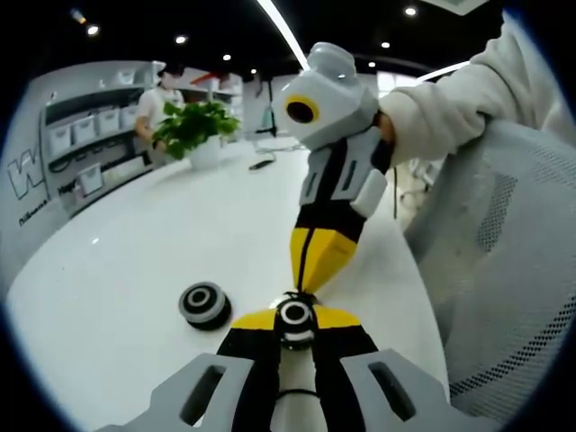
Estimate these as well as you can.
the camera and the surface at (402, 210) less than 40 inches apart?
nope

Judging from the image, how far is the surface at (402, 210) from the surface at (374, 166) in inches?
85.2 inches

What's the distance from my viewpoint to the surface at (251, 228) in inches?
10.5 inches

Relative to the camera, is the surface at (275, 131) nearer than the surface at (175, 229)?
nope

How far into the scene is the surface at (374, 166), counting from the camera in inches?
4.7 inches

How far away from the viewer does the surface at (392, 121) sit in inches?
5.9 inches

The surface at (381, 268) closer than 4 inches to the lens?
nope

